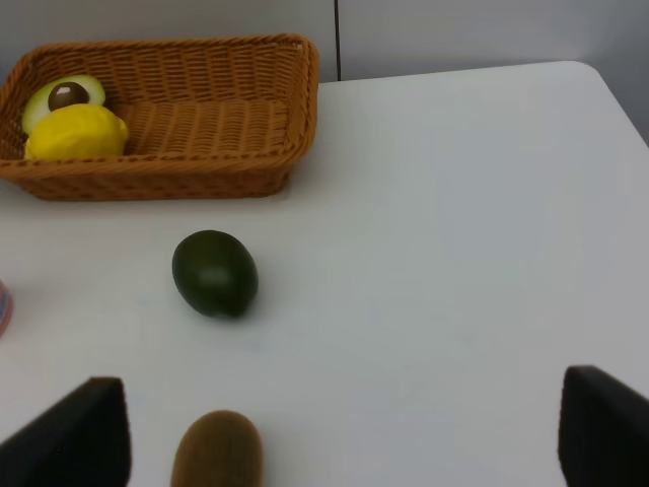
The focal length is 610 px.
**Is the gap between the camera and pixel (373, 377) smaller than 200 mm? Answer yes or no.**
No.

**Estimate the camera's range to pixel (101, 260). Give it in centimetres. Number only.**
51.6

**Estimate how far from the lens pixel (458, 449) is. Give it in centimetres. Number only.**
38.7

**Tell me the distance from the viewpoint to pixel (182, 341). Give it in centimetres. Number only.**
45.4

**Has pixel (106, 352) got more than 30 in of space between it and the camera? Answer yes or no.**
No.

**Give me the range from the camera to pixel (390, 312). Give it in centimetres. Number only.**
46.2

